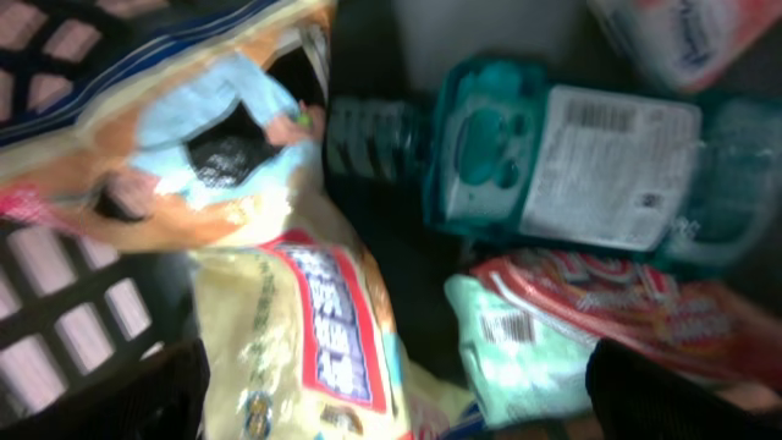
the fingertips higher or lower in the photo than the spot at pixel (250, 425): Higher.
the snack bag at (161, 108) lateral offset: 0.066 meters to the left.
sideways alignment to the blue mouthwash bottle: 0.060 meters to the right.
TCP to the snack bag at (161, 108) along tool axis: 0.045 meters.
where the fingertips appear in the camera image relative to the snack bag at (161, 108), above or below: Below.
